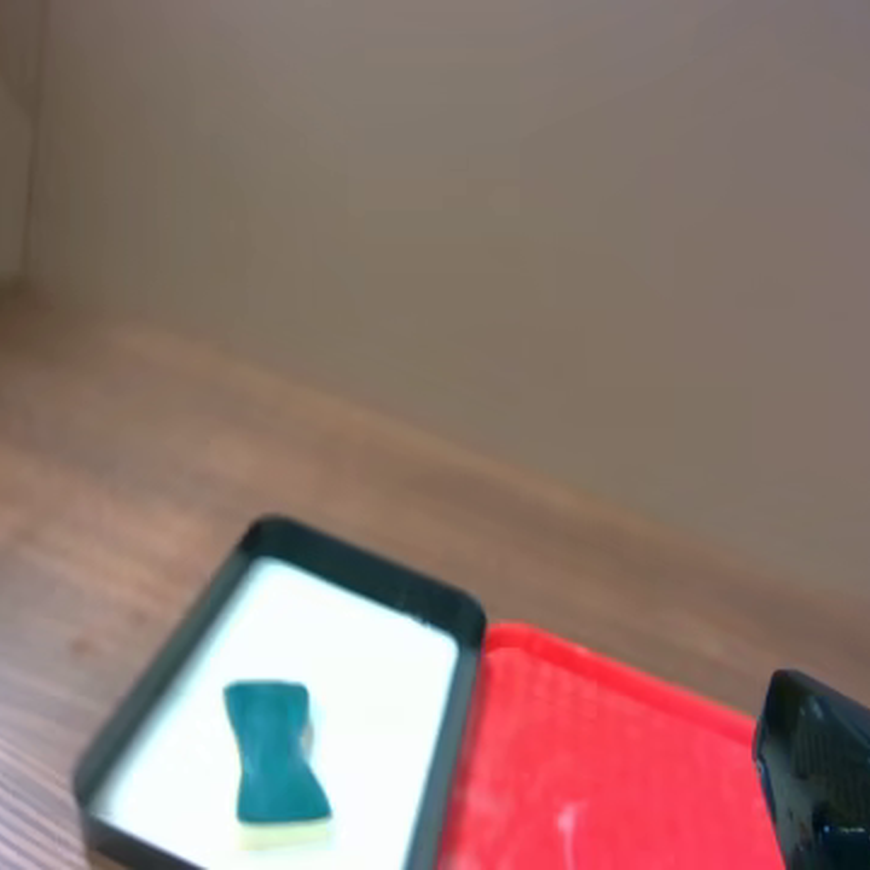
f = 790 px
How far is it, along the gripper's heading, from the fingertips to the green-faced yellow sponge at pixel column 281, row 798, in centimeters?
22.0 cm
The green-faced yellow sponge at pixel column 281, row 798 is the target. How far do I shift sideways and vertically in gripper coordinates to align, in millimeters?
45 mm to the left and 286 mm down
